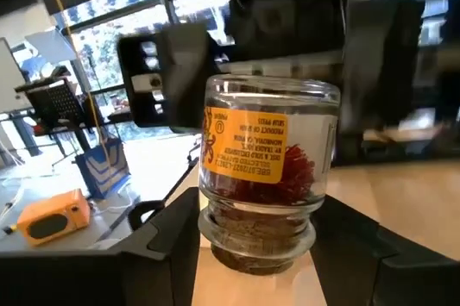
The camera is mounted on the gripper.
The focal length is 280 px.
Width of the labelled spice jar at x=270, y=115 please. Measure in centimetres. Approximately 3.7 centimetres
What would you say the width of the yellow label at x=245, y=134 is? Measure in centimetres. Approximately 2.4 centimetres
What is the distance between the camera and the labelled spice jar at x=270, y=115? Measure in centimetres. Approximately 7.2 centimetres
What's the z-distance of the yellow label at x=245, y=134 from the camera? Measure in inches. Approximately 2.9 inches
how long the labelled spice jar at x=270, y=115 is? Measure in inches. Approximately 2.2 inches
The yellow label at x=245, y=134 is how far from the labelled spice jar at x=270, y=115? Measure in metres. Approximately 0.008 metres
